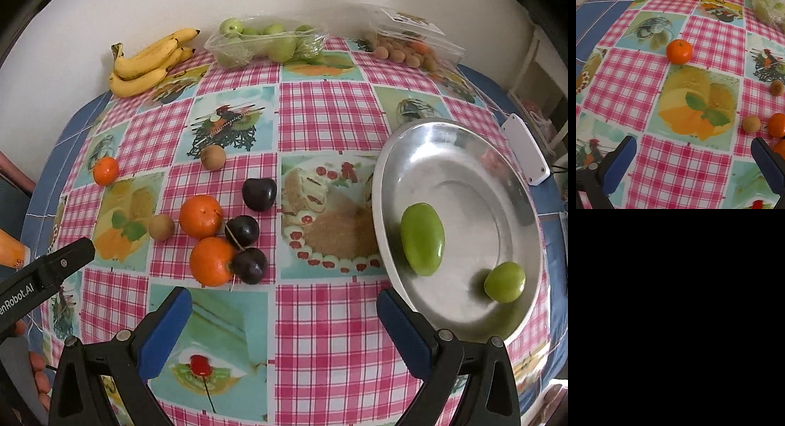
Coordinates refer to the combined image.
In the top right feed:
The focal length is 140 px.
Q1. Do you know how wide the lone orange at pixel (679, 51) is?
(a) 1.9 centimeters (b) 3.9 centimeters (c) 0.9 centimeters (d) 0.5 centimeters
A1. b

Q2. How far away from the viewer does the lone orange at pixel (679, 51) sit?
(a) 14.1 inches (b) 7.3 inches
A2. b

